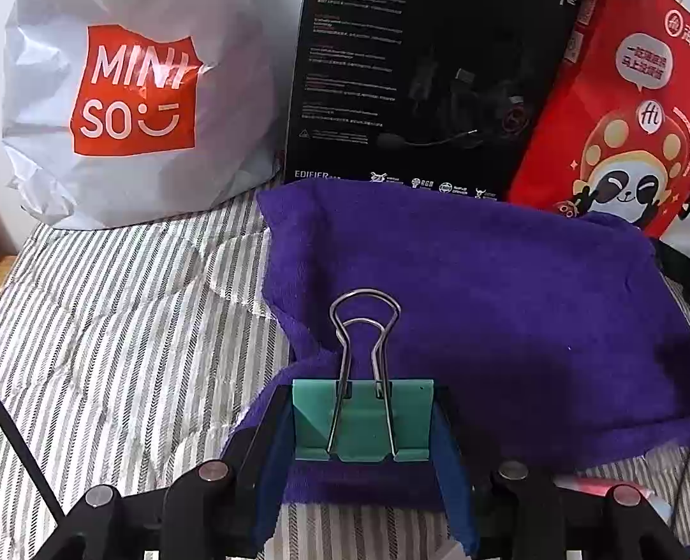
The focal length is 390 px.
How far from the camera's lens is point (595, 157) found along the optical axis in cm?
29.3

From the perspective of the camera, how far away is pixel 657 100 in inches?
9.72

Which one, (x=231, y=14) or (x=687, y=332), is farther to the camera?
(x=687, y=332)

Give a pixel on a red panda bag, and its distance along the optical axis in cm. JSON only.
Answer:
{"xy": [630, 109], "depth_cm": 25.7}

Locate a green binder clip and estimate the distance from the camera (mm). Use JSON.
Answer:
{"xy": [362, 422], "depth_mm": 107}

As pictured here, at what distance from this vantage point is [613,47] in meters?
0.219

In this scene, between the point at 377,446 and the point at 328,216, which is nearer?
the point at 377,446

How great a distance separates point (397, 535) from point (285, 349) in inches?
4.88

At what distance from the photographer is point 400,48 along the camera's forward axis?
250mm

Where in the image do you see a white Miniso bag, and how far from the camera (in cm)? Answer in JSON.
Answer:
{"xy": [132, 65], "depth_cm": 17.7}

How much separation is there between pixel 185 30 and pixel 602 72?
306 mm

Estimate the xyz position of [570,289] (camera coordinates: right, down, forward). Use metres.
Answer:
(0.192, 0.007, 0.295)

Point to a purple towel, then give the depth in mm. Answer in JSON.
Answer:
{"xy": [483, 313], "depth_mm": 261}

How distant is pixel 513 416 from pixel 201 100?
0.865 ft

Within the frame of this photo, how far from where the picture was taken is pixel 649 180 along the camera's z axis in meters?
0.302

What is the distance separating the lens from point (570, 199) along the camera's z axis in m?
0.323

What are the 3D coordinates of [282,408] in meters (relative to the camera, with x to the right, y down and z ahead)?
(-0.017, 0.034, 0.101)

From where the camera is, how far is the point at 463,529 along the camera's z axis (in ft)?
0.213

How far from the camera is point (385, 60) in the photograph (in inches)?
10.12

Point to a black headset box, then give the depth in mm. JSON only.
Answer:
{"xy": [419, 65], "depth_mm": 260}

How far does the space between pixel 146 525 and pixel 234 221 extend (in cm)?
26.2

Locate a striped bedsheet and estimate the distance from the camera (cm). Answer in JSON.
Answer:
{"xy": [113, 351], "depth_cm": 20.7}
